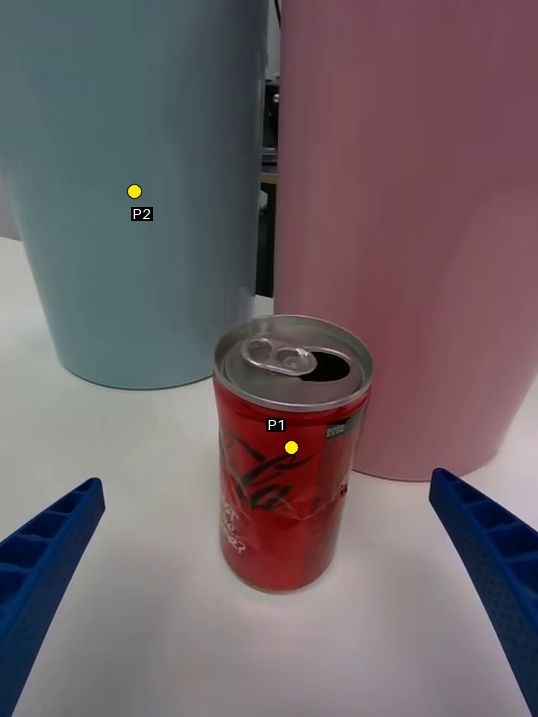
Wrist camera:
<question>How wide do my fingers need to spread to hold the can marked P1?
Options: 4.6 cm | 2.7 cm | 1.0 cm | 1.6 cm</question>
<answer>4.6 cm</answer>
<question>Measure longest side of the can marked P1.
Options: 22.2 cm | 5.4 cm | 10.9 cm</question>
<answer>10.9 cm</answer>
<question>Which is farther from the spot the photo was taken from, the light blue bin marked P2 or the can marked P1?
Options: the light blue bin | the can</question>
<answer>the light blue bin</answer>
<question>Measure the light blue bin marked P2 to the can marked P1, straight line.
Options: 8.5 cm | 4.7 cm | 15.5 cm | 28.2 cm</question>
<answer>15.5 cm</answer>
